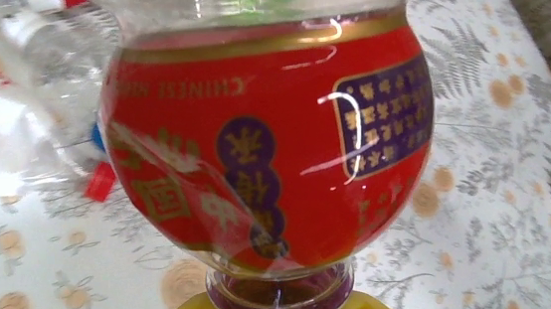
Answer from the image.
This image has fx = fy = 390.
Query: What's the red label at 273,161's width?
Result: 1.4 inches
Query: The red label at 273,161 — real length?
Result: 2.3 inches
